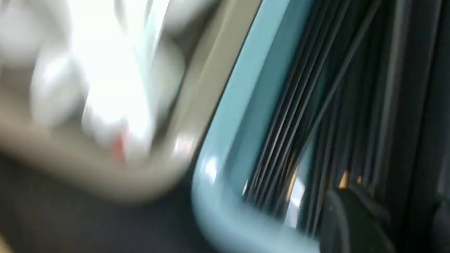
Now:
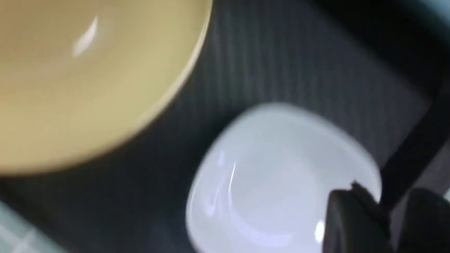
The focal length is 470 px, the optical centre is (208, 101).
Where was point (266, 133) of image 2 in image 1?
out of view
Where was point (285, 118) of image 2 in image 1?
out of view
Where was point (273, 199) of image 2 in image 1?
out of view
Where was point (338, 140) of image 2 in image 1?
out of view
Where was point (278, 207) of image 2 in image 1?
out of view
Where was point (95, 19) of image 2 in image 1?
out of view
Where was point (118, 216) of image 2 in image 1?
out of view
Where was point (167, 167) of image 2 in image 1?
out of view
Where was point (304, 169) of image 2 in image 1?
out of view
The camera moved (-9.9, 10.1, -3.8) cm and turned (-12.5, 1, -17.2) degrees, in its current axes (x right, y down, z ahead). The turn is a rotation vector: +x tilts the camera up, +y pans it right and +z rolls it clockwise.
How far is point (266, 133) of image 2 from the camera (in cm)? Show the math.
In image 1: out of view, so can't triangulate
Depth by eye ≈ 34.3 cm
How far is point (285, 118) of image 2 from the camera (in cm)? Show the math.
In image 1: out of view, so can't triangulate
Depth by eye ≈ 33.8 cm
